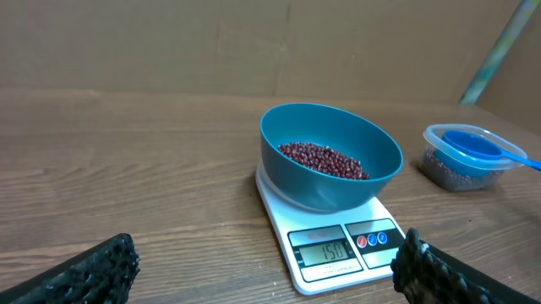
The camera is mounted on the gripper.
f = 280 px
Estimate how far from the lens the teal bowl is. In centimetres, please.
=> 39.6
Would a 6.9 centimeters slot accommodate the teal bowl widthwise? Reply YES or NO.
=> NO.
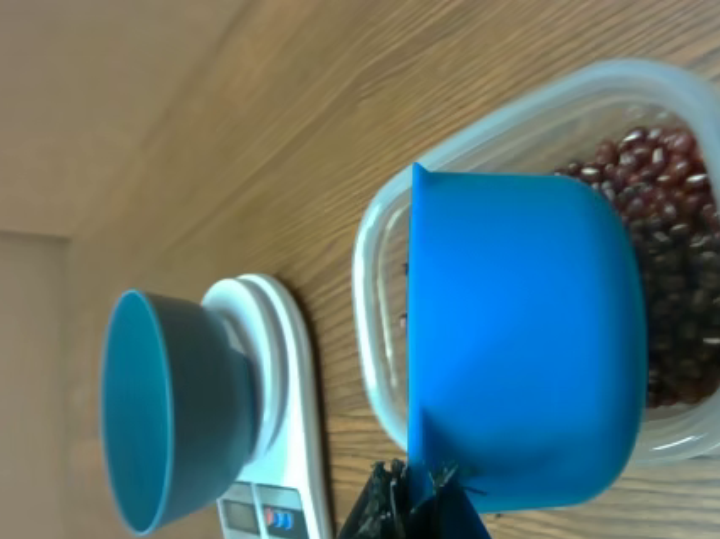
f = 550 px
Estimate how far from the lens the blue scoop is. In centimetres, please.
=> 10.3
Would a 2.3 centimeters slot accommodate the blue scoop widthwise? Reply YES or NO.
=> NO.
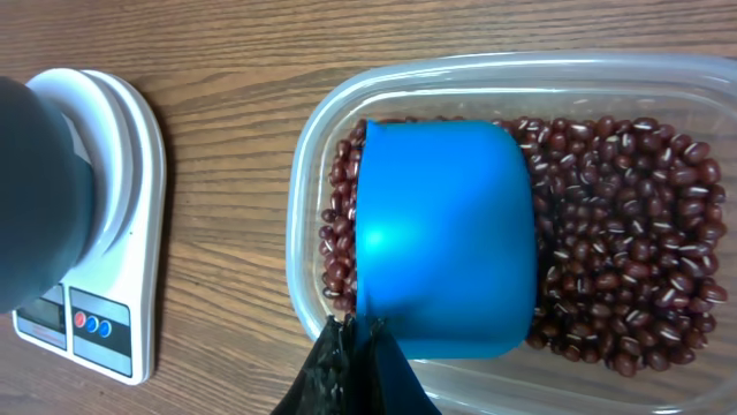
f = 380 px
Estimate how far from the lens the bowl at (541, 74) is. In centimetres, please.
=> 12.2
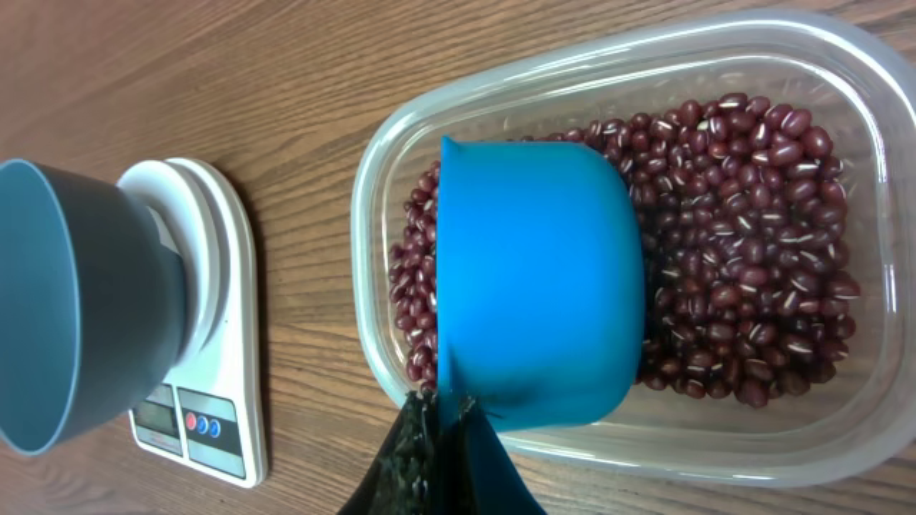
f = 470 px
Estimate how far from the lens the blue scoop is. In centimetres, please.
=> 10.3
